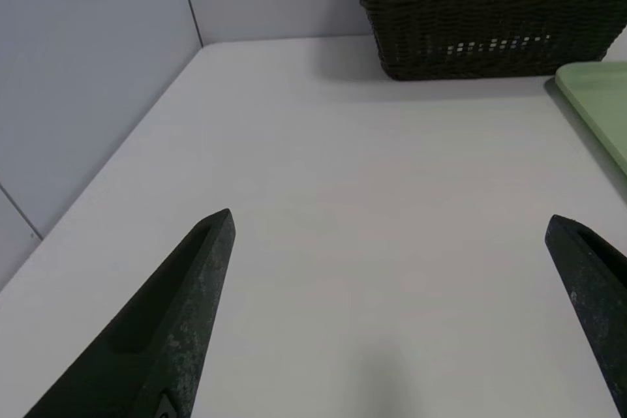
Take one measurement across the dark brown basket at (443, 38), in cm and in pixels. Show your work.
Actual span: about 23.7 cm
Edge pixels: (376, 40), (613, 40)
Span in pixels = 613 - 376 = 237 px
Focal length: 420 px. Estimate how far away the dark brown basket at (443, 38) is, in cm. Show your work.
Distance = focal length * actual span / span in pixels = 420 * 23.7 / 237 = 42.0 cm
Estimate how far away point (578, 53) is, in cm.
42.8
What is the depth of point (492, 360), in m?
0.211
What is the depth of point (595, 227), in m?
0.276
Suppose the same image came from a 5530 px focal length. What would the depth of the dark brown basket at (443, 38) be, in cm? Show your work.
Distance = focal length * actual span / span in pixels = 5530 * 23.7 / 237 = 553.0 cm
